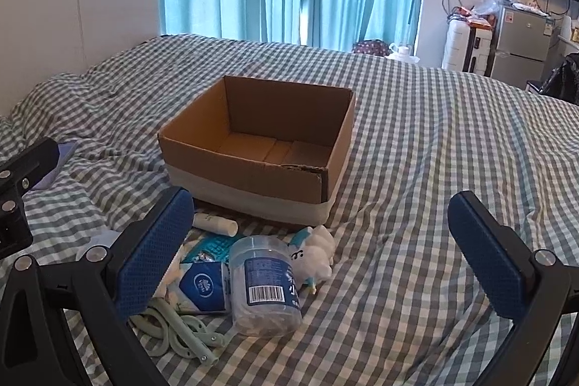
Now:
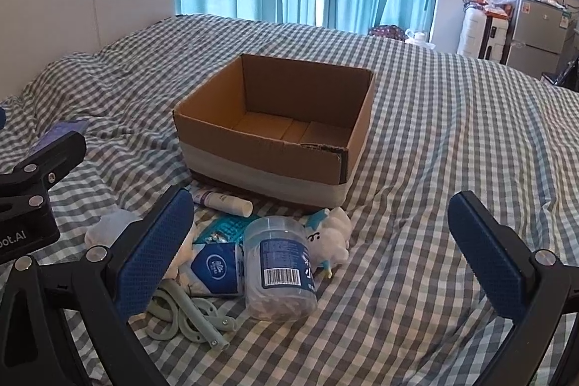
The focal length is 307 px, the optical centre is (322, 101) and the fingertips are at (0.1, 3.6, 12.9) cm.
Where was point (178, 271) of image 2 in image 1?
[166, 290]
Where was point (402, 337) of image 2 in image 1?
[388, 349]
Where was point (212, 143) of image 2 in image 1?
[197, 165]
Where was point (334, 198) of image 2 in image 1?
[317, 217]
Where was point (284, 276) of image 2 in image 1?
[268, 293]
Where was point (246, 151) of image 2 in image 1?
[229, 172]
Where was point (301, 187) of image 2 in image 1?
[284, 207]
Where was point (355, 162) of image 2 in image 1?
[337, 180]
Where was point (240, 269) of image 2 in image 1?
[226, 287]
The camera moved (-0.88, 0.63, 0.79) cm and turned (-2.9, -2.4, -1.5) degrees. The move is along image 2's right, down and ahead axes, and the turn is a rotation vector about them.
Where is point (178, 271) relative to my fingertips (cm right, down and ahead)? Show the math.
Same point in image 1: (166, 290)
Lens distortion: too large to triangulate
Depth by eye ≈ 23.5 cm
Right of the camera ≈ -13.7 cm
Down from the camera ≈ 16.1 cm
Offset = (right, down, depth) − fingertips = (-13.7, 16.1, 23.5) − (0.1, 3.6, 12.9) = (-13.8, 12.5, 10.6) cm
Between the fingers? no
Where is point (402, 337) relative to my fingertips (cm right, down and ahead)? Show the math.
Same point in image 1: (388, 349)
Lens distortion: too large to triangulate
Depth by eye ≈ 20.0 cm
Right of the camera ≈ 7.0 cm
Down from the camera ≈ 20.4 cm
Offset = (right, down, depth) − fingertips = (7.0, 20.4, 20.0) − (0.1, 3.6, 12.9) = (6.9, 16.8, 7.1) cm
Between the fingers? no
